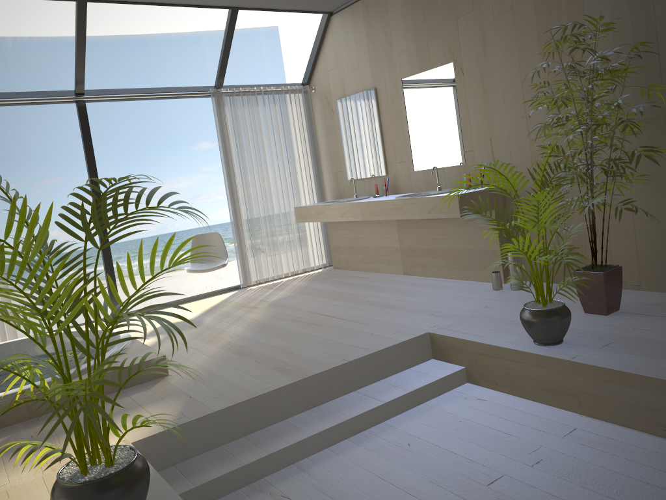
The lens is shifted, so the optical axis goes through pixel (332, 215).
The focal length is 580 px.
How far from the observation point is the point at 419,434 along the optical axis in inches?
111

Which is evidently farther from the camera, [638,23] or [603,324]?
[638,23]

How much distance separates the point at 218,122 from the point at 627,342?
14.2ft

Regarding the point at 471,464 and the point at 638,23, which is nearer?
the point at 471,464

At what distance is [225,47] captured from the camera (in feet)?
18.8

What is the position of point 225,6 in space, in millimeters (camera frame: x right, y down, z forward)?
(-1008, -1952, 5394)

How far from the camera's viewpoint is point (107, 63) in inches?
594

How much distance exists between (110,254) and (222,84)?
6.78ft

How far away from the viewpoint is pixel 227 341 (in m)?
4.05

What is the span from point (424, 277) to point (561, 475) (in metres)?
3.09

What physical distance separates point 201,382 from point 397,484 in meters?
1.33

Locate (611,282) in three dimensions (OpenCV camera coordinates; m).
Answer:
(1.64, 0.40, 3.38)

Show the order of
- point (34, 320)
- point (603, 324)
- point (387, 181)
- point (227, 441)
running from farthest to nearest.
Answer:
point (34, 320)
point (387, 181)
point (603, 324)
point (227, 441)

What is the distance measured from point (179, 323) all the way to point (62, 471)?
3.04 meters

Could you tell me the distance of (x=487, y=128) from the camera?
4.65 meters

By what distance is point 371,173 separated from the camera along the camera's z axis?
5.93 m

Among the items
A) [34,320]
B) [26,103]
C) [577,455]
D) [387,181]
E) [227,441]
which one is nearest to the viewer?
[577,455]

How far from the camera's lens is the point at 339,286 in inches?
216

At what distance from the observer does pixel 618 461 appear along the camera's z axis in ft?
7.65

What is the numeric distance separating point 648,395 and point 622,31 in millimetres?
2327

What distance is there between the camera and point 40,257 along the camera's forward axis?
5.08 ft

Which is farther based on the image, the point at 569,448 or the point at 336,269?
the point at 336,269

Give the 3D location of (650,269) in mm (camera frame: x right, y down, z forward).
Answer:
(2068, 350, 3755)
